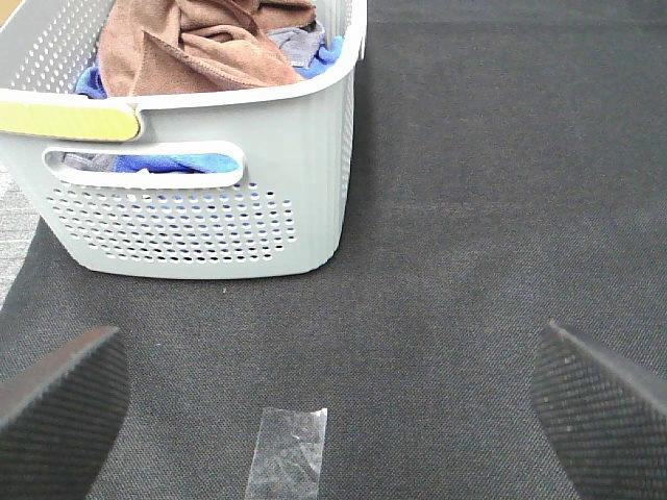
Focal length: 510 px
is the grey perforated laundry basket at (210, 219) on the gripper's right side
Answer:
no
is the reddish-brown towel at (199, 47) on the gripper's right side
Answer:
no
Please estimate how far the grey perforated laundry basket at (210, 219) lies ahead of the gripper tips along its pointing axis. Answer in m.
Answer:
0.230 metres
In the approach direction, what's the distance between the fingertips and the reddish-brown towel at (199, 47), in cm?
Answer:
41.0 centimetres
